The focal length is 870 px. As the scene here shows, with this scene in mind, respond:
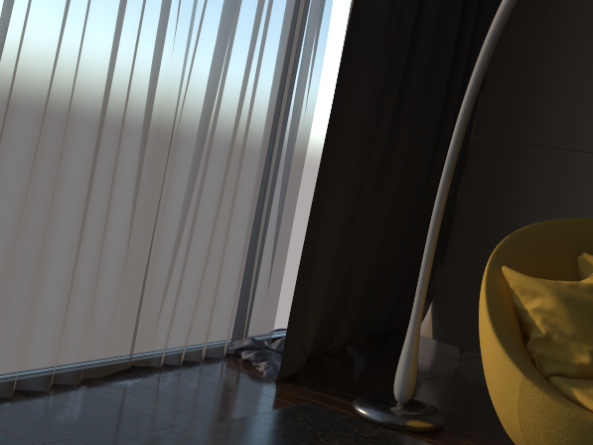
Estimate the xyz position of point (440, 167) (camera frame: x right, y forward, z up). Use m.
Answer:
(0.88, 5.29, 0.34)

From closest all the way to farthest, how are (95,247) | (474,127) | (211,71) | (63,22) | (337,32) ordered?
(63,22) < (95,247) < (211,71) < (337,32) < (474,127)

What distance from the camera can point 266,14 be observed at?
4063 millimetres

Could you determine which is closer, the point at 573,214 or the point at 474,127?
the point at 573,214

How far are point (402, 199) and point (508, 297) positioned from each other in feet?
6.13

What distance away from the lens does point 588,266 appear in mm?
3489

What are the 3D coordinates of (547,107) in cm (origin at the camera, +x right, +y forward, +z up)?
(158, 536, 73)

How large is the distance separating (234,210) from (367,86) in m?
0.86

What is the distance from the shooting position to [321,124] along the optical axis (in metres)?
4.85

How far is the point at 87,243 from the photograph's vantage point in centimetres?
341

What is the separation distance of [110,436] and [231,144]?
1.48 metres

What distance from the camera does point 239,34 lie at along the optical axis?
13.0ft

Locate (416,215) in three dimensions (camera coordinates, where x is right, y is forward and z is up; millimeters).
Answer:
(708, 5123, 43)

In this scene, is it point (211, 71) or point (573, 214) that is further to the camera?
point (573, 214)

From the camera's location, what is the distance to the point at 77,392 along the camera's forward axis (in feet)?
11.1

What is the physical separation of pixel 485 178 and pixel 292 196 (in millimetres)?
1655

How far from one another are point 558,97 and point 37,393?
3533 millimetres

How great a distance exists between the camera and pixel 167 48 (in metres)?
3.53

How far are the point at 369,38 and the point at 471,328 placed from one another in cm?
229

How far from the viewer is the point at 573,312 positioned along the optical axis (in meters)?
3.06

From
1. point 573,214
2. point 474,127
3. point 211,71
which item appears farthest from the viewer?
point 474,127

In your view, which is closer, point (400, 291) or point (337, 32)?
point (337, 32)

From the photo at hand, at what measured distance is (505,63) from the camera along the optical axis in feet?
18.4
